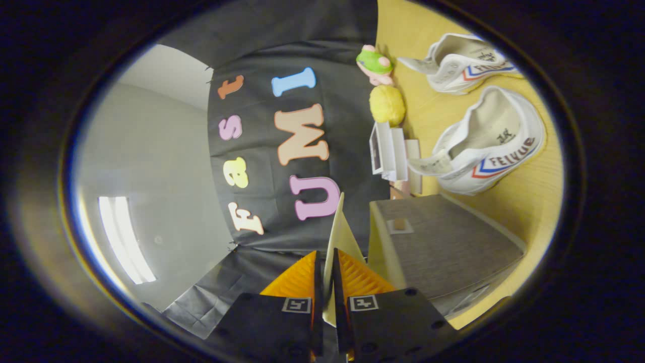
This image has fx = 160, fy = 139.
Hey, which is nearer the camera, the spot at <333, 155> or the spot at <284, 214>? Should be the spot at <333, 155>.
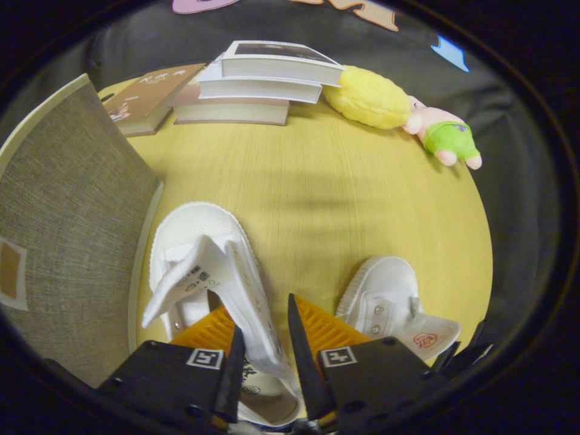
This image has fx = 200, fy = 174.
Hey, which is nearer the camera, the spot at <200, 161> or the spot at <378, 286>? Should be the spot at <378, 286>.
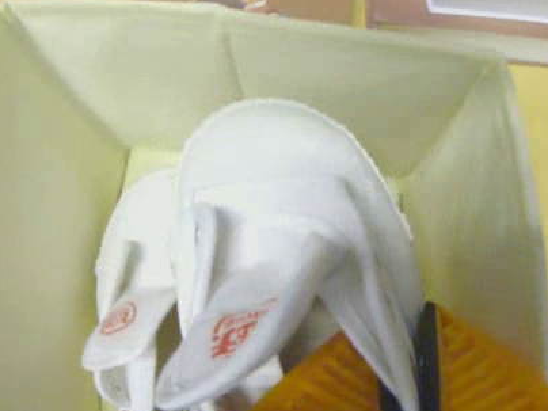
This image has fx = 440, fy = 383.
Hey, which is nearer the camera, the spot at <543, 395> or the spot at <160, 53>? Should be the spot at <543, 395>.
